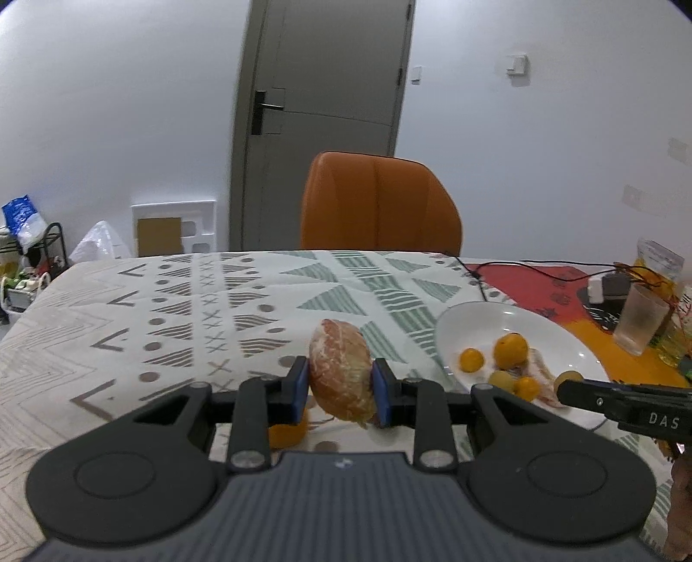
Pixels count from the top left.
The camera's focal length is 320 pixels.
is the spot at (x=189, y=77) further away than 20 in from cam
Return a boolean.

True

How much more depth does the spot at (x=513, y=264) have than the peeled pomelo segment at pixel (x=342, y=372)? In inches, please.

19.9

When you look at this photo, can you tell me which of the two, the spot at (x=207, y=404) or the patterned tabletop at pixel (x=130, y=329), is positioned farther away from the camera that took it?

patterned tabletop at pixel (x=130, y=329)

